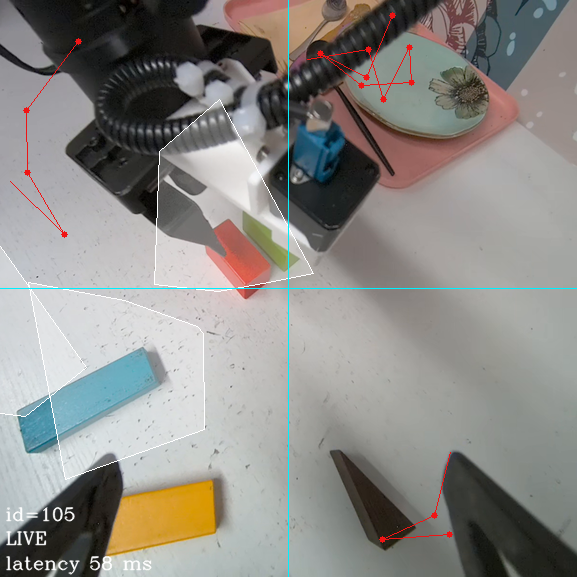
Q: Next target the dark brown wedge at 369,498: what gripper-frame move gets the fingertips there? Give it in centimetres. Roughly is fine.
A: Right by 6cm, then down by 13cm, then forward by 7cm.
